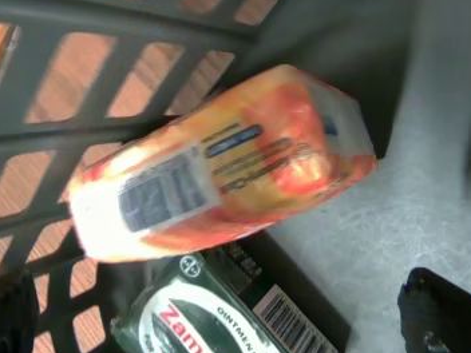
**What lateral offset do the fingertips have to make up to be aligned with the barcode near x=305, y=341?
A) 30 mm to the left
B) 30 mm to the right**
B)

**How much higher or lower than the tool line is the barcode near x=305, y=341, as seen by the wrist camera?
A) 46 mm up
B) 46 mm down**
B)

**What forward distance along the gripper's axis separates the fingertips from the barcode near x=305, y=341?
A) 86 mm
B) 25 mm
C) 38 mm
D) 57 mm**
B)

